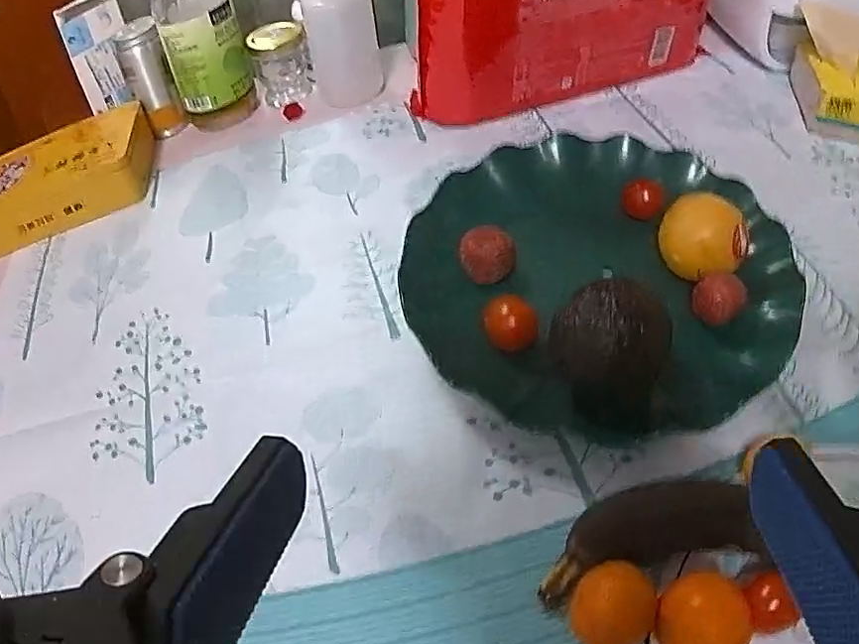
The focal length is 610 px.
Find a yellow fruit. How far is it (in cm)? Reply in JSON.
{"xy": [702, 237], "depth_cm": 34.1}
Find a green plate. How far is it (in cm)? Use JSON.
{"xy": [553, 196], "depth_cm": 42.0}
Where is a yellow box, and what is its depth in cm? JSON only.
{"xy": [47, 188], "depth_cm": 39.0}
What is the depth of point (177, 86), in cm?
47.2
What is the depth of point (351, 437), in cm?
30.5
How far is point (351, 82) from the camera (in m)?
0.505
